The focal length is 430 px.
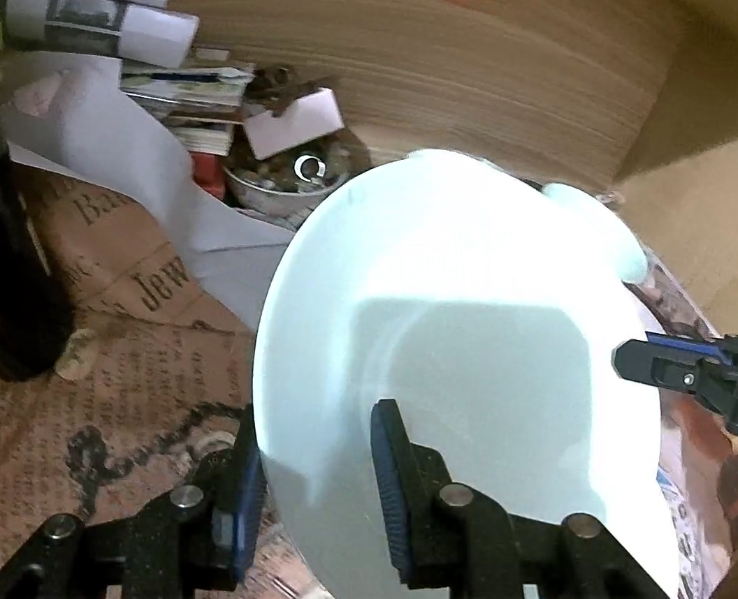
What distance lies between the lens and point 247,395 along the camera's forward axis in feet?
0.751

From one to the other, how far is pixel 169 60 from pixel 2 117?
0.099 meters

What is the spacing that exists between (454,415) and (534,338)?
0.175ft

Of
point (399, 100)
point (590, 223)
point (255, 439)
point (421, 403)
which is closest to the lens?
point (255, 439)

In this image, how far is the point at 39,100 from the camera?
0.470 ft

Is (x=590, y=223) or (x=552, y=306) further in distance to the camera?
(x=590, y=223)

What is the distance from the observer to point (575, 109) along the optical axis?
0.432 meters

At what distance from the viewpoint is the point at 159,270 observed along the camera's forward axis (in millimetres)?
231

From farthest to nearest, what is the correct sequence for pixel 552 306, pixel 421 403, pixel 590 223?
pixel 590 223, pixel 552 306, pixel 421 403

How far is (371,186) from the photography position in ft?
0.475

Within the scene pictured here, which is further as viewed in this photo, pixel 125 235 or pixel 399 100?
pixel 399 100

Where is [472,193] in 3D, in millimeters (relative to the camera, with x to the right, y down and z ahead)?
(43, -43, 169)

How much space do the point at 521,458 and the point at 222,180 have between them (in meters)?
0.265

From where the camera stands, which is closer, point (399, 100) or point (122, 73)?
point (122, 73)

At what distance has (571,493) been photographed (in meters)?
0.144

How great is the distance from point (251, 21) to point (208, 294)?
0.229m

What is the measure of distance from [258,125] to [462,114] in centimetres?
22.7

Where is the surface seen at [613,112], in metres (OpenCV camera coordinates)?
(0.316, -0.234, 0.441)

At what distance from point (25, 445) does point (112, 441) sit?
0.173 feet

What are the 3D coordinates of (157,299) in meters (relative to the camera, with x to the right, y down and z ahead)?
(-0.123, 0.000, 0.230)

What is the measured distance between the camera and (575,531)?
6.6cm

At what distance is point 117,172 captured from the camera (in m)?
0.201

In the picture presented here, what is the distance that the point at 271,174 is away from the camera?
0.312 m
